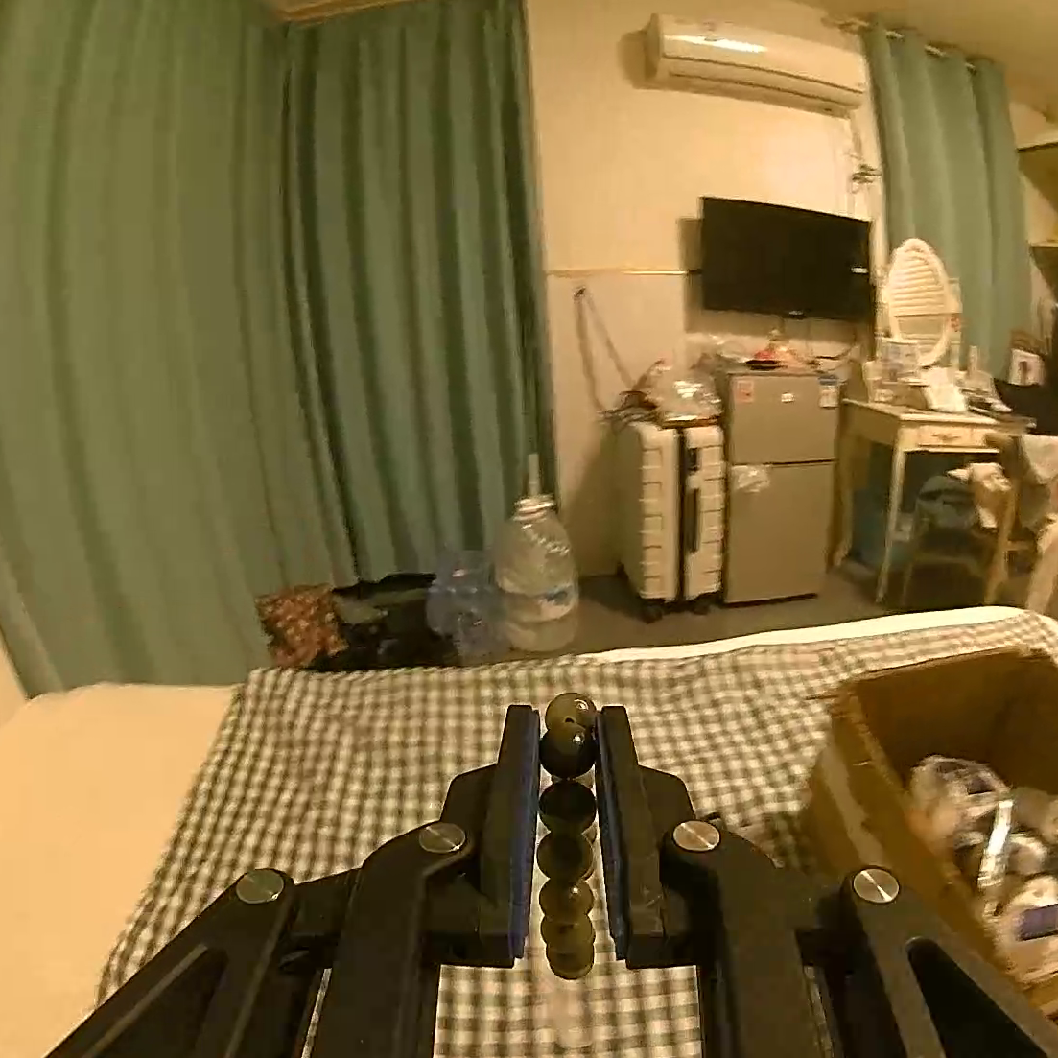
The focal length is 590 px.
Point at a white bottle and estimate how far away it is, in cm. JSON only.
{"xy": [534, 564], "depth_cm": 167.1}
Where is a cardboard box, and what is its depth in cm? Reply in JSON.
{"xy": [1008, 712], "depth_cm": 39.5}
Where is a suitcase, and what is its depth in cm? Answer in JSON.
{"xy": [668, 469], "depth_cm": 172.3}
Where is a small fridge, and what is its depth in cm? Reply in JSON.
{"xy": [779, 417], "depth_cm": 172.0}
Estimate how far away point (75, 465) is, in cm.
75.1
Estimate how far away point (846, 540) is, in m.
2.172
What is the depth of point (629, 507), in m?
1.948
